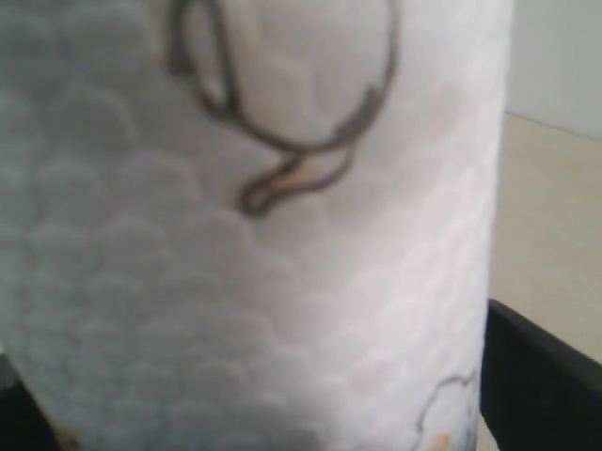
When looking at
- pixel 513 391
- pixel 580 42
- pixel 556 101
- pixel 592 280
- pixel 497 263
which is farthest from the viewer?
pixel 556 101

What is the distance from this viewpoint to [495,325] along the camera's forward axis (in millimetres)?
112

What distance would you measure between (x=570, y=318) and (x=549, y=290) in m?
0.03

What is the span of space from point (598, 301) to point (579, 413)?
29.1cm

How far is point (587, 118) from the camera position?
537 mm

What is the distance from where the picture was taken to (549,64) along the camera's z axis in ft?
1.82

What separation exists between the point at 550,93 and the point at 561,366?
1.871ft

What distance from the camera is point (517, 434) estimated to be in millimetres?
103

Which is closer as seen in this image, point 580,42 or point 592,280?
point 592,280

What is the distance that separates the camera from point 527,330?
101 mm

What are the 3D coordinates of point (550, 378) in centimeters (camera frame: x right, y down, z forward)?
(4.9, 3.4, 9.1)

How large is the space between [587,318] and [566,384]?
0.27 metres

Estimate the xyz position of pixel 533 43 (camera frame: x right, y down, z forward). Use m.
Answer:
(0.283, -0.196, 0.567)

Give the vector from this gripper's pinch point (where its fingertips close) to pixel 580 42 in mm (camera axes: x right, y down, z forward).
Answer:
(308, -210, 391)

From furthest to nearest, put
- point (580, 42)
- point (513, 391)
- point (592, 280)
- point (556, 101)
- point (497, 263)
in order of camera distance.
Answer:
point (556, 101), point (580, 42), point (497, 263), point (592, 280), point (513, 391)

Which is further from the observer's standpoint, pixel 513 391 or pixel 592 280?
pixel 592 280

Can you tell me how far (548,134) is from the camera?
0.56 meters

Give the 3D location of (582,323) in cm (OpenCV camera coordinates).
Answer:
(18.7, 7.8, 31.0)

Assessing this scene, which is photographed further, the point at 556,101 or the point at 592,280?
the point at 556,101

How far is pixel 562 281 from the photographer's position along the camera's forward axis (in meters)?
0.35

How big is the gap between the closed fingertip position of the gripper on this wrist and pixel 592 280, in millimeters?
310

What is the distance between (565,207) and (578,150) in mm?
125

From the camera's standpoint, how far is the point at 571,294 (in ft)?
1.10

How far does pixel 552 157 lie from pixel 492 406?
47.2 cm

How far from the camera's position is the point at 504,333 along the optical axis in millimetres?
108
